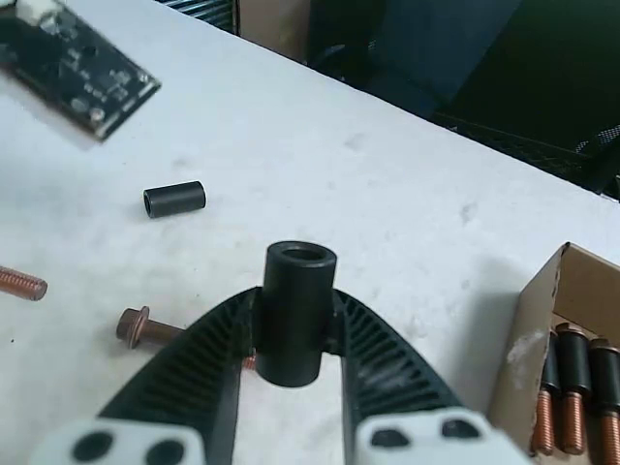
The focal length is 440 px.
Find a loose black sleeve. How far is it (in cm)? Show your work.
Location: (173, 200)
Endpoints: (144, 205), (204, 194)
Apparent span = sqrt((204 - 144)^2 + (205 - 194)^2) = 61 px
Actual span: about 3.5 cm
Distance from the camera = focal length * actual span / apparent span = 440 * 3.5 / 61 = 25.2 cm
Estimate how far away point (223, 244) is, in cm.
26.6
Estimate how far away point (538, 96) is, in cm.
46.8
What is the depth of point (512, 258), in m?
0.311
